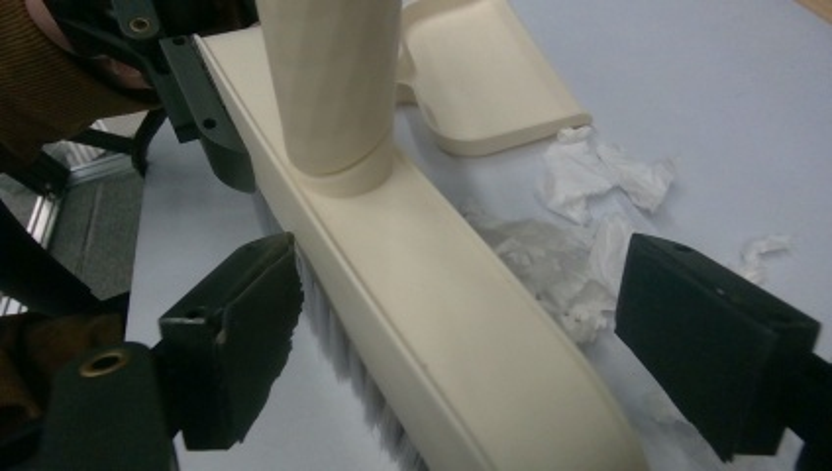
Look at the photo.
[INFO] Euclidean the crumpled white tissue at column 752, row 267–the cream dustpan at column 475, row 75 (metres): 0.21
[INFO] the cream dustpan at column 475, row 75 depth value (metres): 0.32
